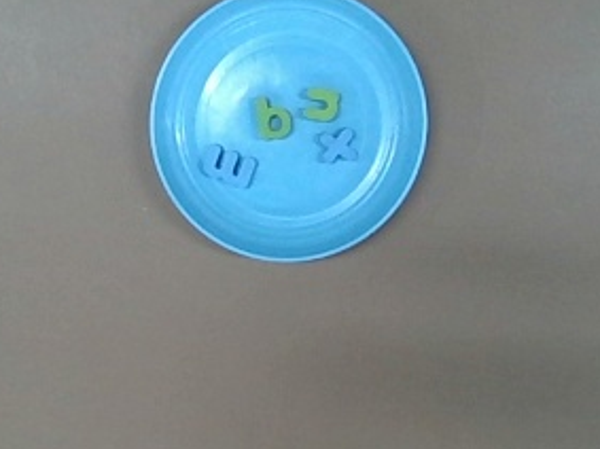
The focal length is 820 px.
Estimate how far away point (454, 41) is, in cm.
60.1
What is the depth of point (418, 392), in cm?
63.6
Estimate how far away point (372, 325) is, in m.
0.63
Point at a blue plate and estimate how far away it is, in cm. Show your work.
Pixel: (287, 113)
Endpoints: (191, 220), (387, 24)
Apparent span = √((387 - 191)² + (220 - 24)²) = 277 px
True span ≈ 19.9 cm
Distance from the camera = focal length × true span / apparent span = 820 × 19.9 / 277 = 58.9 cm
